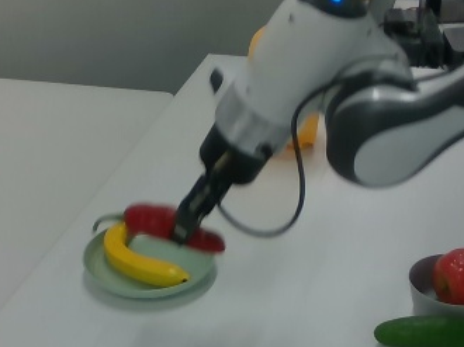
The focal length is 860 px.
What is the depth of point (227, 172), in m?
0.953
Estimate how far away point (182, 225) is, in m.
1.012
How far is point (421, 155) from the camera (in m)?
0.821
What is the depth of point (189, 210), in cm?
96.9
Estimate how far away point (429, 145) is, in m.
0.816
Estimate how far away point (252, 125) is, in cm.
89.9
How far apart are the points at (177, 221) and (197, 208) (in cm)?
5.1
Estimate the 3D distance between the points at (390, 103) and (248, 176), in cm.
19.6
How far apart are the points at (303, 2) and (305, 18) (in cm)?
1.8
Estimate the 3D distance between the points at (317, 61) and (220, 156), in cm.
16.0
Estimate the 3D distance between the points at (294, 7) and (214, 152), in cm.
18.6
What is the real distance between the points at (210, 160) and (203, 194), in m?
0.040
